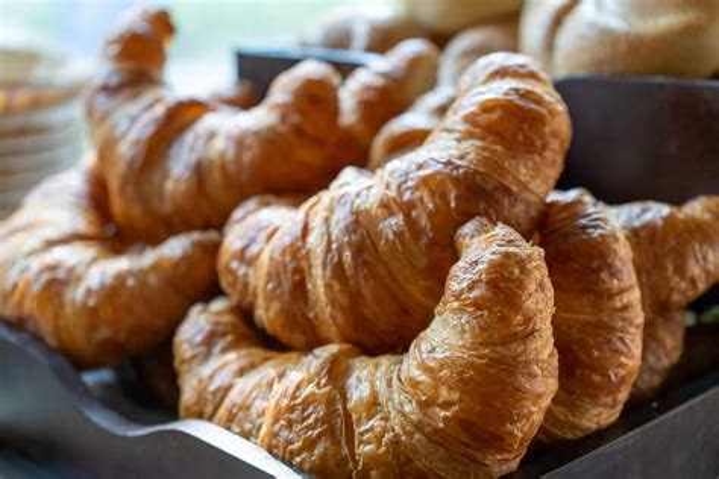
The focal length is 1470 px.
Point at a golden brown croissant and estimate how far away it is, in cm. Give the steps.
Position in the image: (401, 217)
Edge pixels: (258, 323), (562, 102)
Apparent span = √((562 − 258)² + (323 − 102)²) = 376 px
Real span ≈ 13.0 cm
Depth = focal length × real span / apparent span = 1470 × 13.0 / 376 = 50.8 cm
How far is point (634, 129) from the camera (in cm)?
60.6
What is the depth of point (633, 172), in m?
0.61
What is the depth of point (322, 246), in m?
0.52
